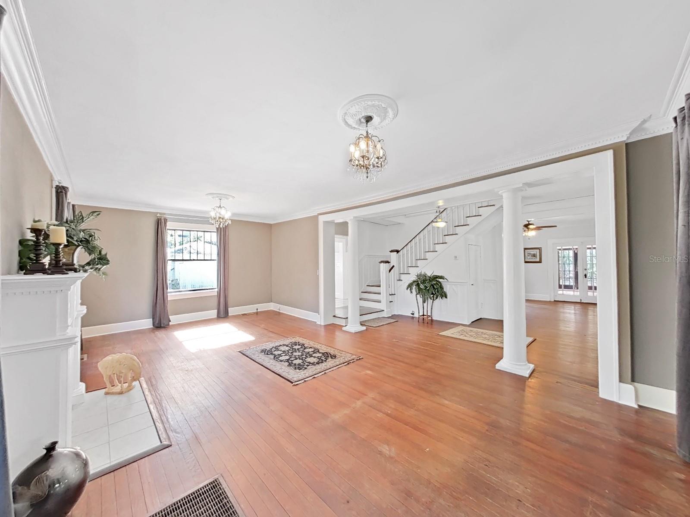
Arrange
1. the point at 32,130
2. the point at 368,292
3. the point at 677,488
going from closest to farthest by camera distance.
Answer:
the point at 677,488, the point at 32,130, the point at 368,292

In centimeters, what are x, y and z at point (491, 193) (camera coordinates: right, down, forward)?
(196, -87, 364)

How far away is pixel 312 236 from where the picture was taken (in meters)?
6.57

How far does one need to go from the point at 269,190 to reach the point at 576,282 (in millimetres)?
10108

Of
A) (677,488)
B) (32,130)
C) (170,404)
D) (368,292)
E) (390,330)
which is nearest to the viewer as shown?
(677,488)

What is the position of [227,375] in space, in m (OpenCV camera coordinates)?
(-1.49, 1.49, 3.47)

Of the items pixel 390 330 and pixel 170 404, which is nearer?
pixel 170 404

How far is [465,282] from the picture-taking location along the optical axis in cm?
608

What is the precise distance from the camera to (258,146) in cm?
280

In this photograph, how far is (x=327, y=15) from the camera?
132 cm

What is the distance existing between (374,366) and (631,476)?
7.89 feet

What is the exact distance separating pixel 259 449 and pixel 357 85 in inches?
109

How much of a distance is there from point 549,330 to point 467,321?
1.48m

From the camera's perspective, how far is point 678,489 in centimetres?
169

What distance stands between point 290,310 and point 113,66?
20.2 feet

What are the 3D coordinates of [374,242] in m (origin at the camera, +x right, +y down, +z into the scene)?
(0.96, -0.52, 8.70)

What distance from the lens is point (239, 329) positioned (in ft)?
18.9

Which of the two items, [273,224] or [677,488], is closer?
[677,488]

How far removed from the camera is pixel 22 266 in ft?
6.01

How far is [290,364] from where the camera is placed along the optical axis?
377cm

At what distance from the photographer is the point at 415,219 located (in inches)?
327

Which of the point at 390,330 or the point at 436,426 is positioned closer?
the point at 436,426

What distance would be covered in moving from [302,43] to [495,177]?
2924 mm
